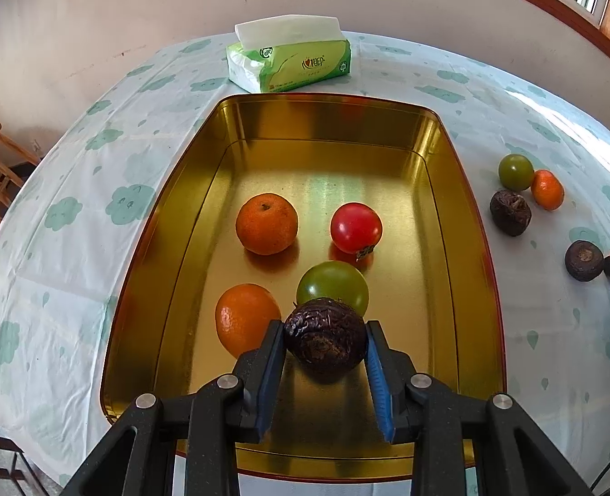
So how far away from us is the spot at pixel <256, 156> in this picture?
227 millimeters or so.
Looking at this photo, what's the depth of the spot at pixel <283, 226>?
159 millimeters, roughly.
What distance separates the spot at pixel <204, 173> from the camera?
It's 194 millimeters away.
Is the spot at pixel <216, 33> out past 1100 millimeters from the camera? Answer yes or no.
no
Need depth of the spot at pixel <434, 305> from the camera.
It's 156 millimeters away.
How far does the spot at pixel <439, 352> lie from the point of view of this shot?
Somewhere near 140 millimeters.
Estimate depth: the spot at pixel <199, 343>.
Maybe 147 millimeters.
